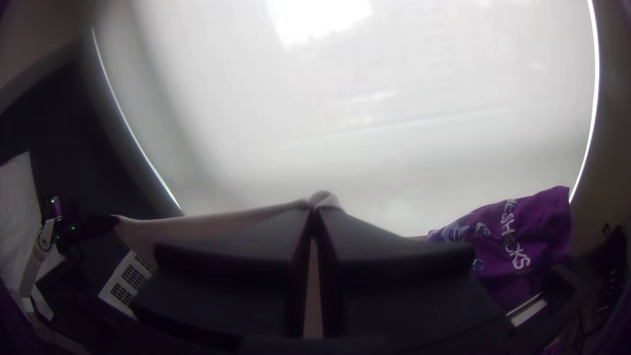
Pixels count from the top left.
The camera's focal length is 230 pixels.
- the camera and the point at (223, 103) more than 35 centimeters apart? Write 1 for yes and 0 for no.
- 1
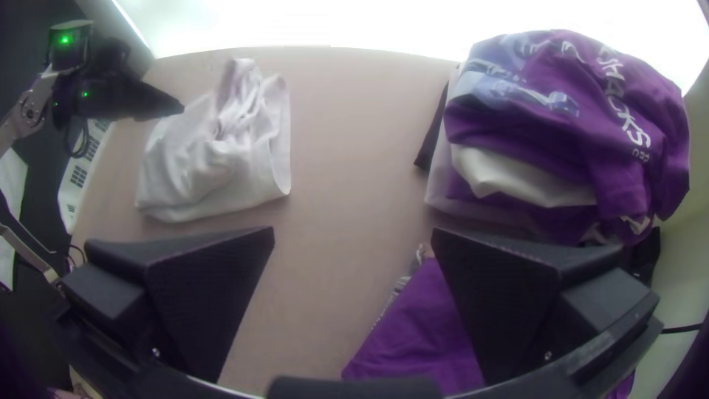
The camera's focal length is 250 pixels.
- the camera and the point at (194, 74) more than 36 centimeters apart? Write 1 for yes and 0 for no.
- 1
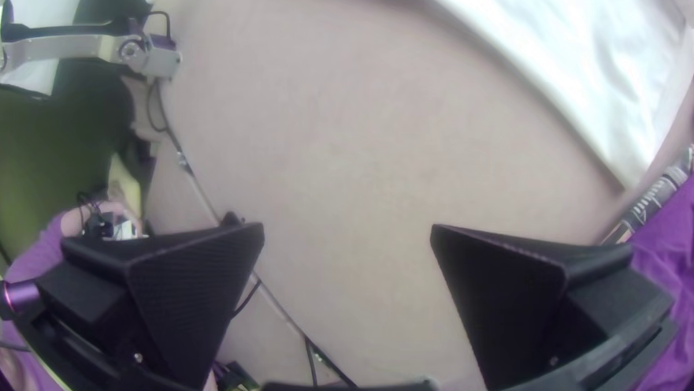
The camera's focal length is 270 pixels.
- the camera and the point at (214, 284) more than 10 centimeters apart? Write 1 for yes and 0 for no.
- 0
